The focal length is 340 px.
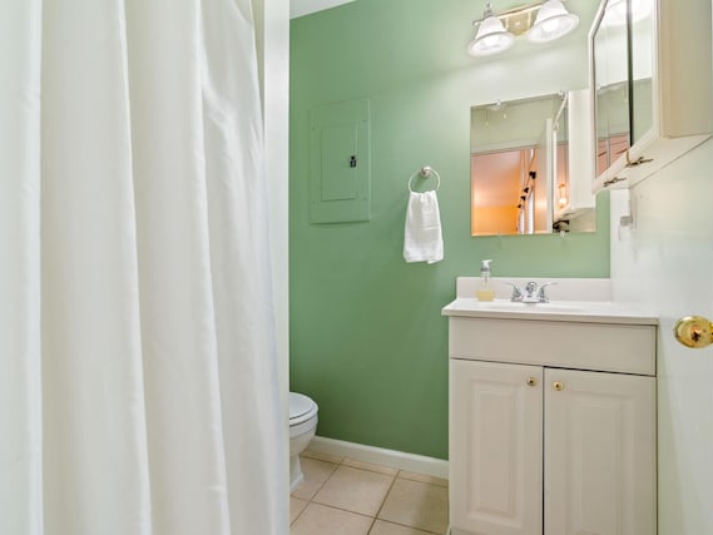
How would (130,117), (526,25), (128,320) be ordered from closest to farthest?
(128,320), (130,117), (526,25)

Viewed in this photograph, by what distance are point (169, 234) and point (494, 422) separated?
115 cm

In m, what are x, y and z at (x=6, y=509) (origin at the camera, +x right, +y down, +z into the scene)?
(-0.31, 0.22, 0.32)

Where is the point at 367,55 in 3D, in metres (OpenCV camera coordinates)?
(0.06, -1.14, 1.84)

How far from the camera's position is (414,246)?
1.63 m

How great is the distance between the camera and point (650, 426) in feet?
3.22

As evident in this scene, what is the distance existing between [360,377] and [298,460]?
19.6 inches

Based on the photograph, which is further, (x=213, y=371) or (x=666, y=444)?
(x=666, y=444)

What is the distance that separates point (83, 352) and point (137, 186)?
22cm

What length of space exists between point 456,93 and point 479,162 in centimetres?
36

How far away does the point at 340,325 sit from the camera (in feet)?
6.21

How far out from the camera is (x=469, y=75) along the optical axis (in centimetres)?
164

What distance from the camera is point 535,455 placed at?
1.10 metres

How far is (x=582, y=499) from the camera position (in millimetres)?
1045

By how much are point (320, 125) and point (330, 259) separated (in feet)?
2.51

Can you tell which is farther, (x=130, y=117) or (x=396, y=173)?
(x=396, y=173)

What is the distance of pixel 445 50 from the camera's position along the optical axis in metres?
1.68

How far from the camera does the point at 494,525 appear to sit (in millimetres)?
1138

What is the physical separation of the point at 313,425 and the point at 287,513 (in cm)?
85

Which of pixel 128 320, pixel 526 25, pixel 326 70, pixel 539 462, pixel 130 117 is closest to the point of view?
pixel 128 320

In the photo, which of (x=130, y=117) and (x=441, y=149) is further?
(x=441, y=149)

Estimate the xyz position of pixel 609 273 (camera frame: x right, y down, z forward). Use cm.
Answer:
(109, 3, 143)

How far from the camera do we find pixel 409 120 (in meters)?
1.74
